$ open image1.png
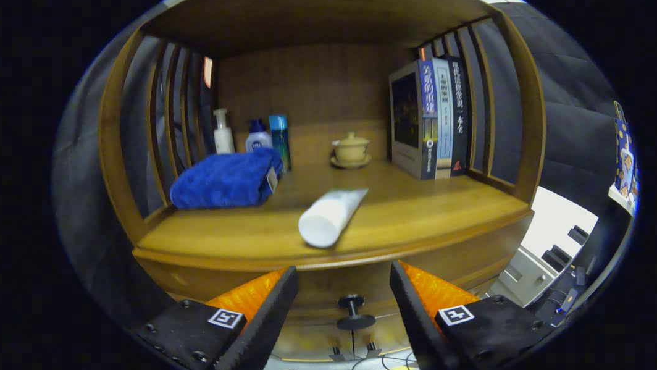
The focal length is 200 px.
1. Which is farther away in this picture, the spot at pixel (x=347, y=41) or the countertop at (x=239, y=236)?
The spot at pixel (x=347, y=41).
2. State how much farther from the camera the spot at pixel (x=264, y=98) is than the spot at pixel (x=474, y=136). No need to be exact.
15 cm.
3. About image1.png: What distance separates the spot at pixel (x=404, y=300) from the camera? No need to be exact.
9 cm.
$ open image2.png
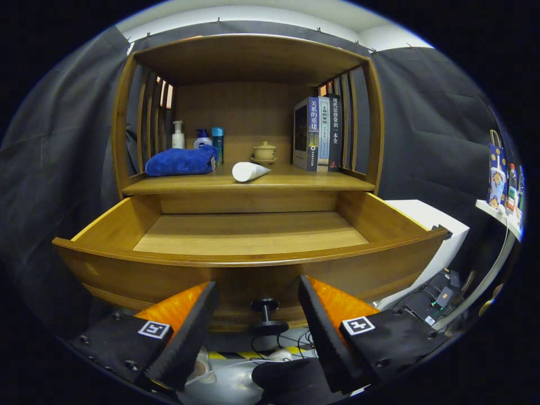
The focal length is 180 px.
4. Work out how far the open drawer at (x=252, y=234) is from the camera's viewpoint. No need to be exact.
40 cm.
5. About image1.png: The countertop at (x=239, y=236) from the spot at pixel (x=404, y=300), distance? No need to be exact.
18 cm.
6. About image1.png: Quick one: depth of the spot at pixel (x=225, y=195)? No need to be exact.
26 cm.
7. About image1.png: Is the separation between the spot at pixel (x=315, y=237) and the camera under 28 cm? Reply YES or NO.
YES.
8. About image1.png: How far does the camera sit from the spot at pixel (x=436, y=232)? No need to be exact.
18 cm.
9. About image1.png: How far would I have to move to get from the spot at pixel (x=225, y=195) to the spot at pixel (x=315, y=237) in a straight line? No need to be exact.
17 cm.
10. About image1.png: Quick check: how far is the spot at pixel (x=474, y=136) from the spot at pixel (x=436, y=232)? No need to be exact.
25 cm.
